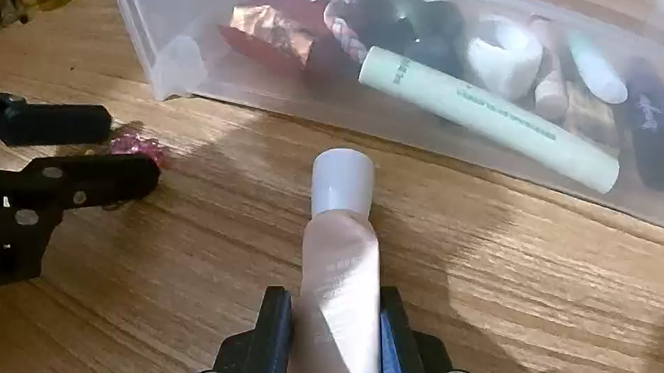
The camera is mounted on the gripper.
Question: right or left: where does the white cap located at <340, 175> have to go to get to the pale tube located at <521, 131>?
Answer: Right

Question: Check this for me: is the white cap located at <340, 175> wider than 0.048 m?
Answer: No

